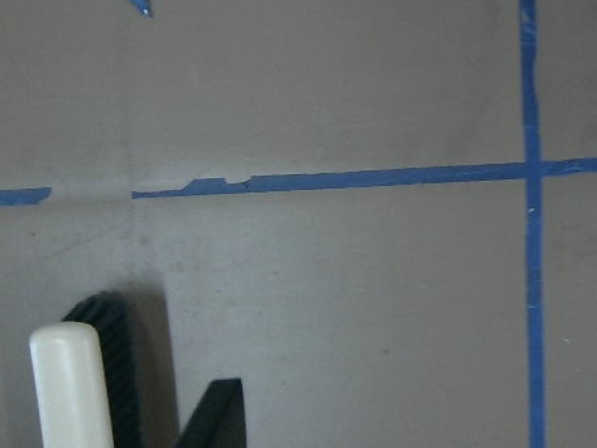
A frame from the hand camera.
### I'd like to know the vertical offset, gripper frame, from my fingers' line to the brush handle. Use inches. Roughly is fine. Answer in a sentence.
That's 4 inches down, gripper frame.

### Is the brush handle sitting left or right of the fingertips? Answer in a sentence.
I'm going with left.

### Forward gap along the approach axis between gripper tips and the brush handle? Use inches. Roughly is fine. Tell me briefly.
7 inches.

